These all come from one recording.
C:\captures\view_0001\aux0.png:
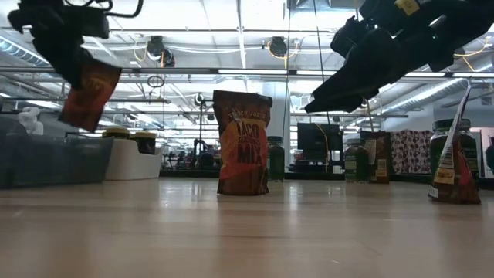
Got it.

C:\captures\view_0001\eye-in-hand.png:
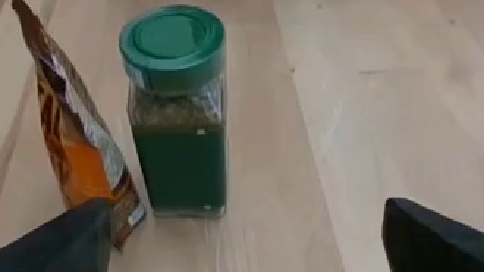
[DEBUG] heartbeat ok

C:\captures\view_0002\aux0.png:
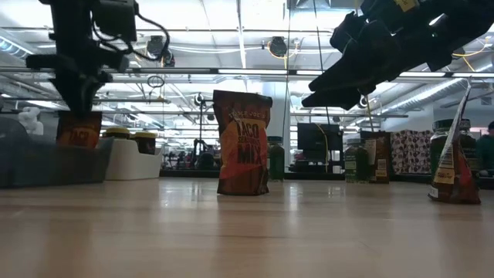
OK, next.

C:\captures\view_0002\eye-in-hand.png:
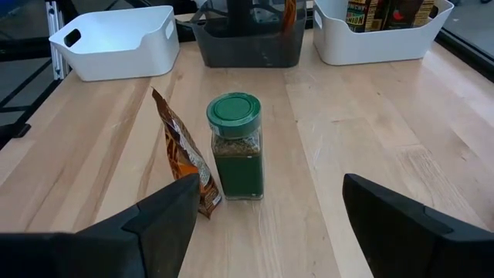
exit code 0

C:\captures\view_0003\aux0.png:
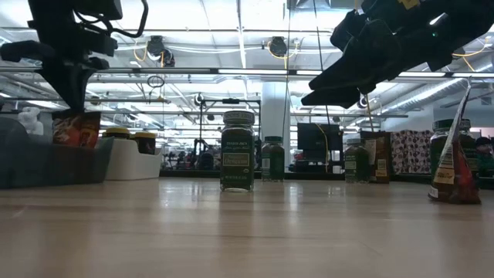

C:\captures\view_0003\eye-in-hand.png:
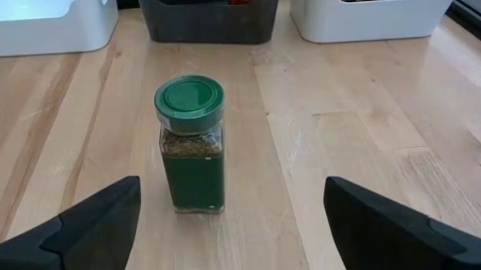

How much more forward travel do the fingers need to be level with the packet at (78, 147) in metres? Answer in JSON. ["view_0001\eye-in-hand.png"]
{"answer_m": 0.083}
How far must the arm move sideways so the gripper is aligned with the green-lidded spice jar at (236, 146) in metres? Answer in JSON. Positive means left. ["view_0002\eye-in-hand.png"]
{"left_m": 0.020}
